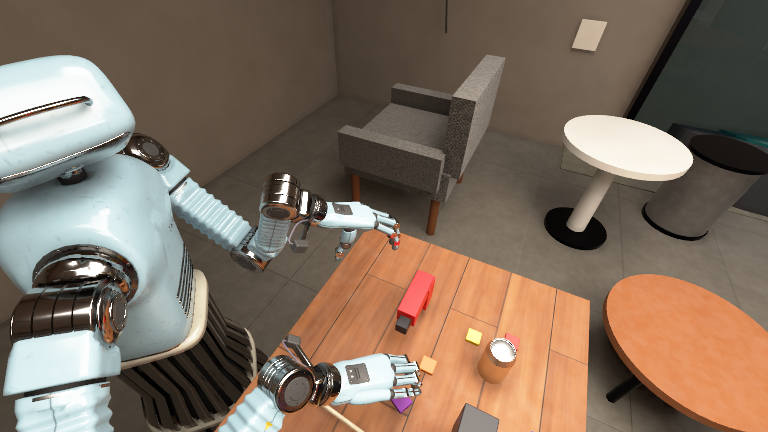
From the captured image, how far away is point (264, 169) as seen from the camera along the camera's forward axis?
277.9cm

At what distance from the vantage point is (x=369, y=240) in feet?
3.584

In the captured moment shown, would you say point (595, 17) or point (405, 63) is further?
point (405, 63)

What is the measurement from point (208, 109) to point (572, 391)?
8.736 ft

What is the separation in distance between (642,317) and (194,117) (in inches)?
112.84

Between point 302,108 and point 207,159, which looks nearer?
point 207,159

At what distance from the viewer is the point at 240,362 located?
93.3cm

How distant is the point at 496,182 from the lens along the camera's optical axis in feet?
8.931

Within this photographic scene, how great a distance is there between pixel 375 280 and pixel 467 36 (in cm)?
275.5

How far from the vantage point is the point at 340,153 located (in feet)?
6.762

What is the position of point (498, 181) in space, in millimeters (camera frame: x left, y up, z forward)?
(-942, 284, 2733)

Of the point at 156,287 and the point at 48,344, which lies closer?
the point at 48,344

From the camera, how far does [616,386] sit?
1.474 meters

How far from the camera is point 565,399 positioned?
2.458ft

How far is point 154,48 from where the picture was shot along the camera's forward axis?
6.462 feet

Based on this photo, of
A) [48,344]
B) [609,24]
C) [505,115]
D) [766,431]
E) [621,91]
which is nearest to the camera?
[48,344]

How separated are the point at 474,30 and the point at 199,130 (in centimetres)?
239.2

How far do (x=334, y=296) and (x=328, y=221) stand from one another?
35.7 centimetres

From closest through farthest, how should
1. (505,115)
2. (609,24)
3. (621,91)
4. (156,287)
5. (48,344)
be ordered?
(48,344) < (156,287) < (609,24) < (621,91) < (505,115)

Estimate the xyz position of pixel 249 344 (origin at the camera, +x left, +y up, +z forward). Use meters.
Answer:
(0.413, -0.394, 1.019)

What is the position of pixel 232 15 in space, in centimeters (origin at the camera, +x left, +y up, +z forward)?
(107.7, 142.5, 236.1)

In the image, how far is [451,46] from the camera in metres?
3.047

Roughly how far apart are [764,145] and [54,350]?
12.472 ft
